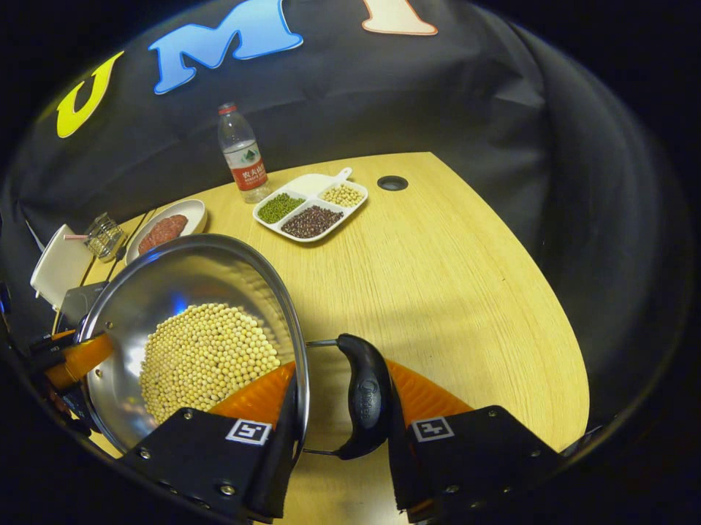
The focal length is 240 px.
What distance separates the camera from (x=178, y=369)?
15.5 centimetres

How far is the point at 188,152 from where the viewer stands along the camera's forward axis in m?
0.384

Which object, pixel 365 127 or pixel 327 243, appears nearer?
pixel 327 243

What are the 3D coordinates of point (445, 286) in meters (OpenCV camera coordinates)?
(0.104, 0.029, 0.239)

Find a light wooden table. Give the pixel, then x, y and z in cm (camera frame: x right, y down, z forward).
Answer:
[452, 277], at (11.5, 1.8, 24.6)

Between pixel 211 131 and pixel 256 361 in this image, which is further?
pixel 211 131

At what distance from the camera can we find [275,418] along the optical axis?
0.070 m

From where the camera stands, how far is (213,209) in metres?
0.418

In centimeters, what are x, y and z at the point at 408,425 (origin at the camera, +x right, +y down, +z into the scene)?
(2.3, 6.8, 6.4)

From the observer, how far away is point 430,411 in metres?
0.074

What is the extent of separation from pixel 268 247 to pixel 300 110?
13.06 inches

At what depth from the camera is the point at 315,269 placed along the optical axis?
0.277 meters

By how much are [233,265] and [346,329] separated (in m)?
0.125

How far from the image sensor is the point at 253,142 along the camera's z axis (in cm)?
32.5

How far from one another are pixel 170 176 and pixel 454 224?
63.3cm

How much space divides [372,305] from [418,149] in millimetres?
452

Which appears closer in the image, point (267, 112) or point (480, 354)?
point (480, 354)

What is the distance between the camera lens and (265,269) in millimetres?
147
